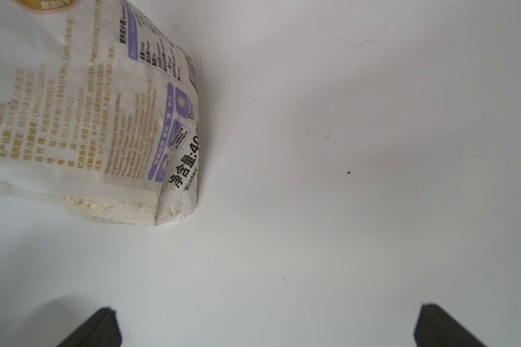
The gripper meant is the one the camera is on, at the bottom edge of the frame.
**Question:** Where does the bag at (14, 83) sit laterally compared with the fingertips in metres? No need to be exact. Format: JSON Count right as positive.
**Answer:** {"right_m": -0.13}

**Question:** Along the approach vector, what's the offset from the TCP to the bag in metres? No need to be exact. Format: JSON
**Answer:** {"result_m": 0.09}

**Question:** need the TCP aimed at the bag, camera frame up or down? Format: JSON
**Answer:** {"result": "up"}

